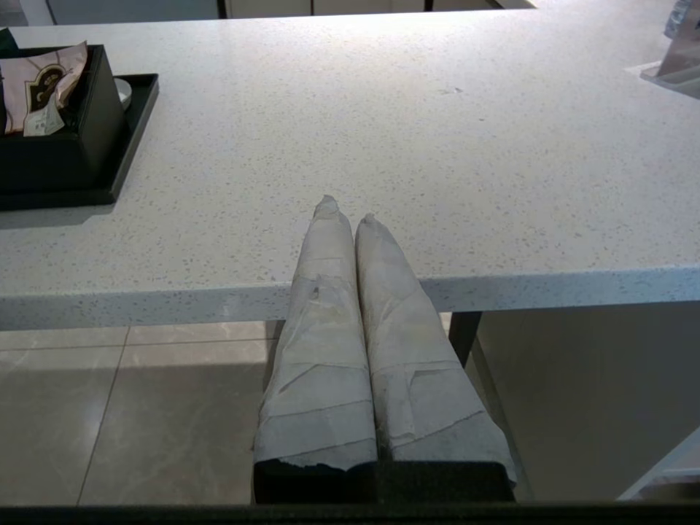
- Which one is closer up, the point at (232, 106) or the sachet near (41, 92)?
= sachet near (41, 92)
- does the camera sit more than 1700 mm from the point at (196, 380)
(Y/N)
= N.
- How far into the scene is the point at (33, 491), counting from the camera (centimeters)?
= 100.4
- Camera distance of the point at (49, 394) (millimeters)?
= 1163
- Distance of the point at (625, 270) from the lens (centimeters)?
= 33.6
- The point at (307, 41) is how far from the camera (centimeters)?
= 60.7
